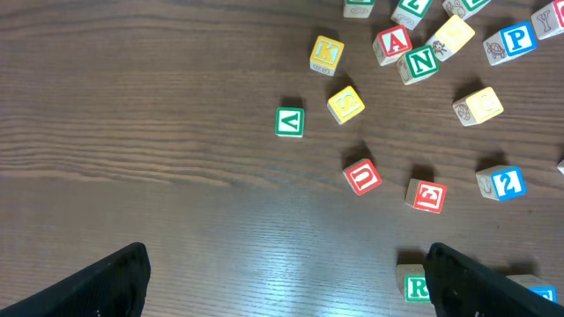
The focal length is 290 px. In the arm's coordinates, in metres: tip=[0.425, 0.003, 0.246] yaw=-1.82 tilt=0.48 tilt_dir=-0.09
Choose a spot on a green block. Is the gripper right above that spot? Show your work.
Green block: pixel (291, 120)
Going straight down, the gripper lands at: (300, 191)
Error right in the picture ≈ -0.010 m
Error up in the picture ≈ 0.081 m
Picture right, in the arm's axes = (cos(yaw), sin(yaw)) = (cos(-1.82), sin(-1.82)) = (-0.247, -0.969)
Picture up, in the arm's axes = (-sin(yaw), cos(yaw)) = (0.969, -0.247)
Move = error right × picture right + error up × picture up = -0.010 × (-0.247, -0.969) + 0.081 × (0.969, -0.247) = (0.081, -0.010) m
Target = tip + move = (0.425, 0.003) + (0.081, -0.010) = (0.506, -0.007) m
Distance to move = √(0.081² + (-0.010)²) = 0.082 m
Lined up (within 0.02 m)? 0.082 ≥ 0.02, so no
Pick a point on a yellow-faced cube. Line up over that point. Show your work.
Yellow-faced cube: pixel (345, 105)
Going straight down, the gripper lands at: (300, 191)
Error right in the picture ≈ 0.050 m
Error up in the picture ≈ 0.097 m
Picture right, in the arm's axes = (cos(yaw), sin(yaw)) = (cos(-1.82), sin(-1.82)) = (-0.247, -0.969)
Picture up, in the arm's axes = (-sin(yaw), cos(yaw)) = (0.969, -0.247)
Move = error right × picture right + error up × picture up = 0.050 × (-0.247, -0.969) + 0.097 × (0.969, -0.247) = (0.082, -0.072) m
Target = tip + move = (0.425, 0.003) + (0.082, -0.072) = (0.507, -0.069) m
Distance to move = √(0.082² + (-0.072)²) = 0.109 m
Lined up before moving (within 0.02 m)? 0.109 ≥ 0.02, so no
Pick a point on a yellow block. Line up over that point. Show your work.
Yellow block: pixel (455, 33)
Going straight down, the gripper lands at: (300, 191)
Error right in the picture ≈ 0.163 m
Error up in the picture ≈ 0.173 m
Picture right, in the arm's axes = (cos(yaw), sin(yaw)) = (cos(-1.82), sin(-1.82)) = (-0.247, -0.969)
Picture up, in the arm's axes = (-sin(yaw), cos(yaw)) = (0.969, -0.247)
Move = error right × picture right + error up × picture up = 0.163 × (-0.247, -0.969) + 0.173 × (0.969, -0.247) = (0.127, -0.201) m
Target = tip + move = (0.425, 0.003) + (0.127, -0.201) = (0.552, -0.198) m
Distance to move = √(0.127² + (-0.201)²) = 0.238 m
Lined up before moving (within 0.02 m)? 0.238 ≥ 0.02, so no
